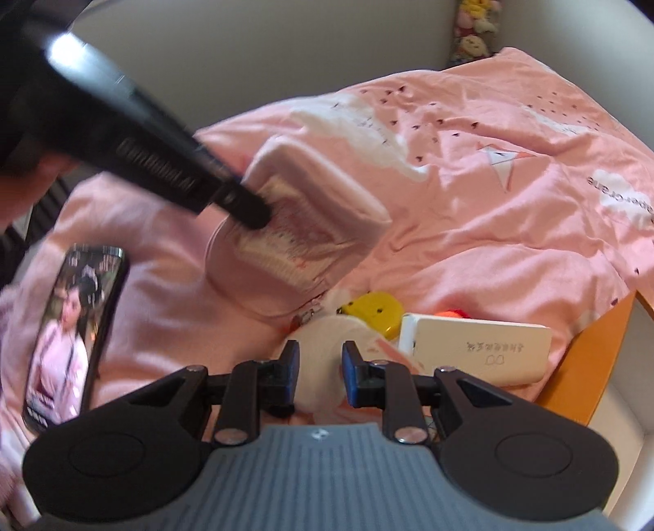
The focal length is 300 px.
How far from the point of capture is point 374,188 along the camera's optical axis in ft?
0.960

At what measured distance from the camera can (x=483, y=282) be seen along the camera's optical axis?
0.266 metres

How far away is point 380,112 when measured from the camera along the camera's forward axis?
0.372 m

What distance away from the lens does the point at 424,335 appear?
0.208 m

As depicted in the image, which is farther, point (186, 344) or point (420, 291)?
point (420, 291)

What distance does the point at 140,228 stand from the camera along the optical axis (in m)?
0.193

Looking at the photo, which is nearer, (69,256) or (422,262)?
(69,256)

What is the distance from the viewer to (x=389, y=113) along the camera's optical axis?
380mm

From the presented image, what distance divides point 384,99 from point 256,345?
1.325 ft

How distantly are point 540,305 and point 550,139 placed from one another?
33.2 cm

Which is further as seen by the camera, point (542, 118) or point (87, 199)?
point (542, 118)

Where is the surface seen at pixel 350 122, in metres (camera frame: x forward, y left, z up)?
(0.303, -0.035, 0.177)

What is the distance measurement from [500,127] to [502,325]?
0.356 metres

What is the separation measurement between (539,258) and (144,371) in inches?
15.04

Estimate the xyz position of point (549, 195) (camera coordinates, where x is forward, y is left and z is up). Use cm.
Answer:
(30.2, -30.4, 11.2)

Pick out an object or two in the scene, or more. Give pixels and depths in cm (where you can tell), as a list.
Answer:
- yellow tape measure (378, 312): 26.9 cm
- phone (69, 339): 16.0 cm
- white-and-pink soft toy (323, 347)
- white box (474, 351): 20.6 cm

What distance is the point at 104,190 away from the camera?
213 mm

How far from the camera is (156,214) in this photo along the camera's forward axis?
0.648 feet
